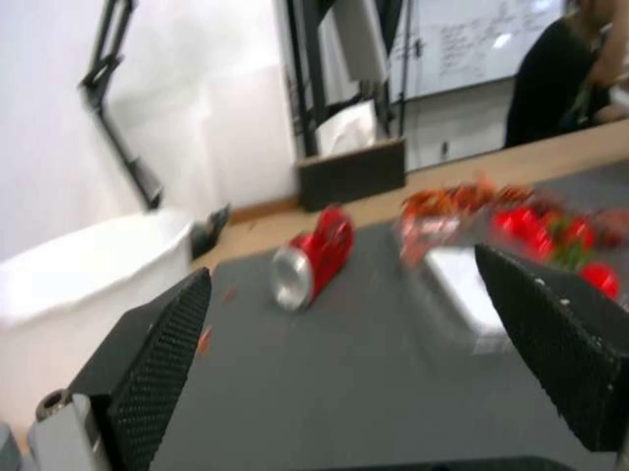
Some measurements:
* **camera-to-spot at (173, 271) distance:** 31.8 centimeters.
* **spatial distance the spot at (464, 146) to the spot at (427, 136):** 37.3 centimeters.
* **further back: the spot at (464, 146) or the spot at (437, 445):** The spot at (464, 146).
* **point-to-point distance the spot at (334, 129)–the spot at (173, 271):** 45.8 centimeters.
* **spatial distance the spot at (143, 19) to the spot at (437, 445):** 74.3 centimeters.
* **the spot at (143, 19) distance from lens:** 63.8 centimeters.
